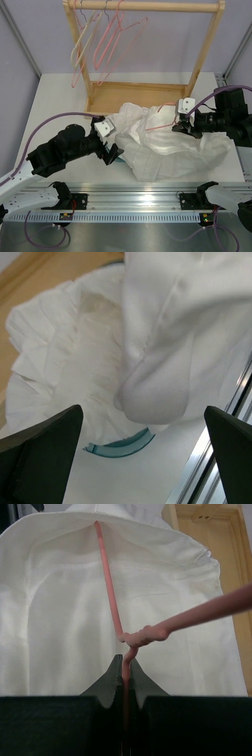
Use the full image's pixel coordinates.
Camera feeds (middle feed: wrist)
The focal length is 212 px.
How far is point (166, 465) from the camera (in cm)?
38.1
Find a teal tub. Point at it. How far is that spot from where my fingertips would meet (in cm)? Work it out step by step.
Where the fingertips would meet: pixel (145, 411), depth ~ 14.9 cm
Teal tub: pixel (120, 445), depth ~ 31.5 cm
Forward = object depth - fingertip depth = 31.5 - 14.9 = 16.6 cm
Right of the fingertips ~ -3.9 cm
Down from the fingertips ~ 7.4 cm
Total distance = sqrt(forward**2 + right**2 + down**2) = sqrt(16.6**2 + (-3.9)**2 + 7.4**2) = 18.6 cm
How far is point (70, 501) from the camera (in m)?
0.372
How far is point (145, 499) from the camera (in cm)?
36.6
